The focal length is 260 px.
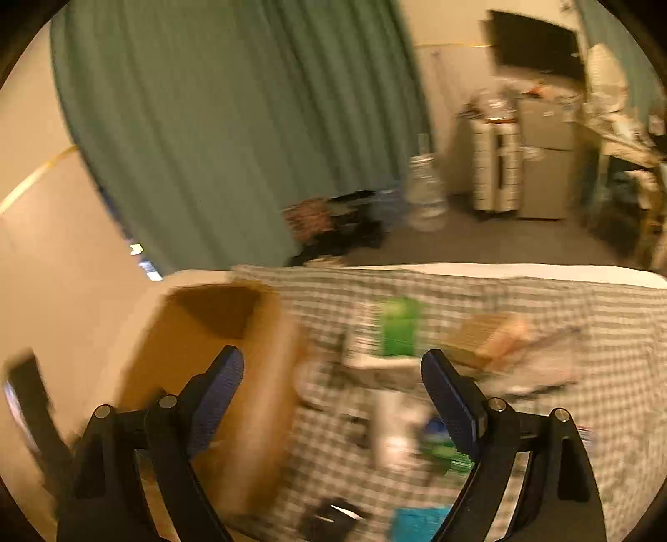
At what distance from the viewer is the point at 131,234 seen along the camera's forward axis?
621 mm

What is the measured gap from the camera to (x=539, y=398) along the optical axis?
0.216m

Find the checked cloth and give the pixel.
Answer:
[604,347]

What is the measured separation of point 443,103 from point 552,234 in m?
1.085

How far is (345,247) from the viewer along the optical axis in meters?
1.543

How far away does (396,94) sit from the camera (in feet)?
4.521

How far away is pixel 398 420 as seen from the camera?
0.813 feet

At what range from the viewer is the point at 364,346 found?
0.888ft

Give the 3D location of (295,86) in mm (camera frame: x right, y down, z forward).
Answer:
(-278, -1390, 1448)

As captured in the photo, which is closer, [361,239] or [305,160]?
[361,239]

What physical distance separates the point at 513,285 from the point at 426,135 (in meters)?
1.597

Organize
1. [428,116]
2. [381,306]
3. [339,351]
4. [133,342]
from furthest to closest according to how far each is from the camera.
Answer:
[428,116]
[133,342]
[339,351]
[381,306]

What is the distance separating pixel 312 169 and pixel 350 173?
12.04 inches

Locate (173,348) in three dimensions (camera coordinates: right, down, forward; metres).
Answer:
(-0.272, 0.117, 0.363)

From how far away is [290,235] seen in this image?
1.467m

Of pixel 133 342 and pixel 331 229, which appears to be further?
pixel 331 229

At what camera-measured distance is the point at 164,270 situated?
0.749m

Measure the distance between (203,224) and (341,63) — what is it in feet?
4.729
